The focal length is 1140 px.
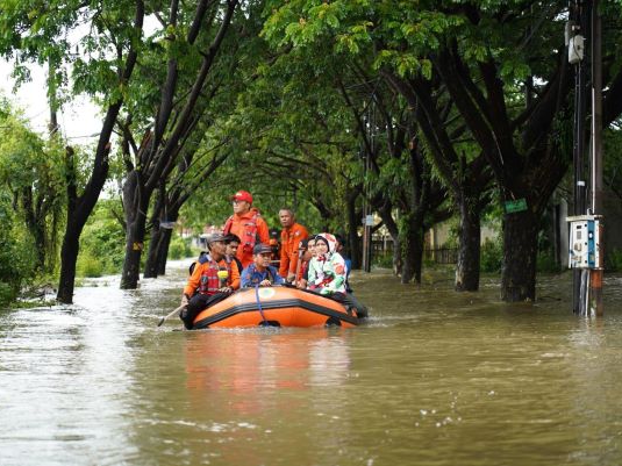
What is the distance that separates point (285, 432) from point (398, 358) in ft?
15.3

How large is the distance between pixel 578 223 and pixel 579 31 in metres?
2.80

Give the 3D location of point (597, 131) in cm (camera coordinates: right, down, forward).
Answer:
(412, -146, 1637)

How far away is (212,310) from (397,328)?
265cm

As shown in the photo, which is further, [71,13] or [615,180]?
[615,180]

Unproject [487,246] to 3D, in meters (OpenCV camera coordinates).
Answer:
(6.90, 0.54, 44.39)

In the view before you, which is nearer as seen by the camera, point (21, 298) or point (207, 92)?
point (21, 298)

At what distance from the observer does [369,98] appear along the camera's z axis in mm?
32355

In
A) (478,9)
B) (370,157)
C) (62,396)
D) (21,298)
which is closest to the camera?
(62,396)

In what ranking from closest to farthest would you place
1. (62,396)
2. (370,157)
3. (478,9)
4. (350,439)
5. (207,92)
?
(350,439)
(62,396)
(478,9)
(207,92)
(370,157)

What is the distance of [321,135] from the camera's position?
127ft

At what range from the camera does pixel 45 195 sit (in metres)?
31.3

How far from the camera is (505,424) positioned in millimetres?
7360

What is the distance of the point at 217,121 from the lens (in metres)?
35.2

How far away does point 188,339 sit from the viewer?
45.8 feet

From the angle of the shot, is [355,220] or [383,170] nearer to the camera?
[383,170]

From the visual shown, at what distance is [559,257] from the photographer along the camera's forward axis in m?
39.2

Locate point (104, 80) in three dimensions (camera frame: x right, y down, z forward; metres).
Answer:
(-3.45, -2.54, 18.90)

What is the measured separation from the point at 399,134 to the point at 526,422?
24.3 meters

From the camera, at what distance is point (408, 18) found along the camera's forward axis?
15548 millimetres

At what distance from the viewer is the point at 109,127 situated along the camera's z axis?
20211 mm

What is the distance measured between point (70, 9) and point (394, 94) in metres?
13.2

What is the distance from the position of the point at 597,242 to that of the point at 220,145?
21.3 meters
